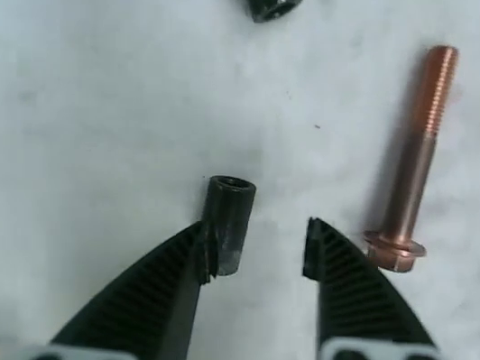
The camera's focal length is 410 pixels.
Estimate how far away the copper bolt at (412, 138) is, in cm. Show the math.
Actual span ≈ 7.0 cm
Edge pixels: (390, 270), (427, 52)
Span in the image = √((427 - 390)² + (270 - 52)²) = 221 px
Depth = focal length × actual span / span in the image = 410 × 7.0 / 221 = 13.0 cm
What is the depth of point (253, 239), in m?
0.153
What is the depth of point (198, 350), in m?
0.166
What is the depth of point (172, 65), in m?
0.151
